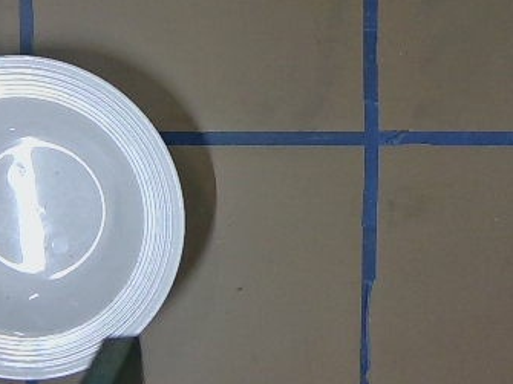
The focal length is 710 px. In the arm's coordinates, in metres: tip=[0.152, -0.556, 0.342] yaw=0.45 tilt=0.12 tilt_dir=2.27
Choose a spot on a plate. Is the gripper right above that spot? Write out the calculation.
Plate: pixel (20, 198)
Spot straight below the gripper: (335, 174)
Gap right in the picture ≈ -0.224 m
Gap up in the picture ≈ -0.013 m
Picture right, in the arm's axes = (cos(yaw), sin(yaw)) = (cos(0.45), sin(0.45)) = (0.900, 0.435)
Picture up, in the arm's axes = (-sin(yaw), cos(yaw)) = (-0.435, 0.900)
Move = gap right · picture right + gap up · picture up = -0.224 · (0.900, 0.435) + (-0.013) · (-0.435, 0.900) = (-0.196, -0.109) m
Goal = tip + move = (0.152, -0.556) + (-0.196, -0.109) = (-0.044, -0.665) m
Distance to move = √((-0.196)² + (-0.109)²) = 0.224 m
Lined up (within 0.02 m)? 0.224 ≥ 0.02, so no
